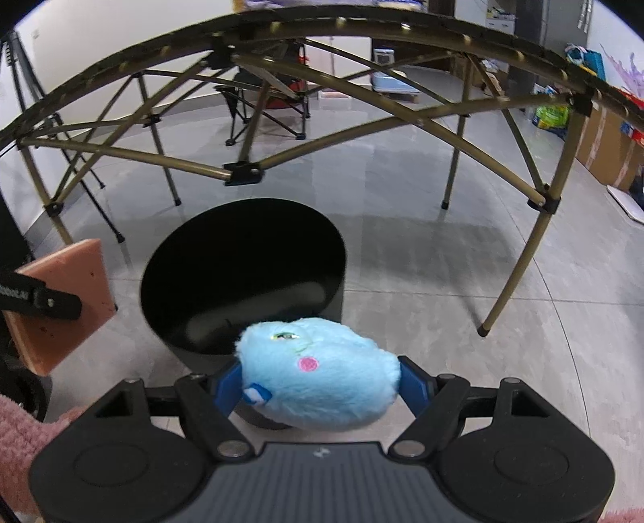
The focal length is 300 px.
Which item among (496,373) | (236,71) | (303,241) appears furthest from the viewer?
(236,71)

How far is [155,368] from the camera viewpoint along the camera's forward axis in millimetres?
508

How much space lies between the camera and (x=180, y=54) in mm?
209

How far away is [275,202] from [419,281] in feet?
1.30

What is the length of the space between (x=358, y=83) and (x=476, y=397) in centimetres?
201.3

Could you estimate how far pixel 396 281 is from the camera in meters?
0.64

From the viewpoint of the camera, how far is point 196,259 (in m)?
0.37

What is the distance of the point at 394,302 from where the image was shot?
600 millimetres

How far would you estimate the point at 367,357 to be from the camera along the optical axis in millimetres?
118

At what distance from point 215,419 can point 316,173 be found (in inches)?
38.48

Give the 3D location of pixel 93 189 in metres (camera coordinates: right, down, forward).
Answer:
(-1.097, -0.485, 1.057)

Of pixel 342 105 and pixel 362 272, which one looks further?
pixel 342 105

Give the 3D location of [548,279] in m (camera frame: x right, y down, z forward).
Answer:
(0.596, -0.029, 0.628)

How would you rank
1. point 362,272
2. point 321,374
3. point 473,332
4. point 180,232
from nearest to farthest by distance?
point 321,374 → point 180,232 → point 473,332 → point 362,272

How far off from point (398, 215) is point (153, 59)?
69.8 cm

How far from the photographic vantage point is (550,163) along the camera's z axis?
115.9cm

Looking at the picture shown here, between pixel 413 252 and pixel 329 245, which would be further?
pixel 413 252

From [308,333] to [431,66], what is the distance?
4393mm

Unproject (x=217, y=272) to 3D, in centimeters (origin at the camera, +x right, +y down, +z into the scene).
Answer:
(-15.2, -2.6, 40.8)

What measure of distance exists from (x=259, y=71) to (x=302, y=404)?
0.43 metres

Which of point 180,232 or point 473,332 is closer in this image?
point 180,232

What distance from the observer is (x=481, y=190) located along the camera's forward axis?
2.923 ft

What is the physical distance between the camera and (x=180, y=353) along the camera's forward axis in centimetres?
23.6
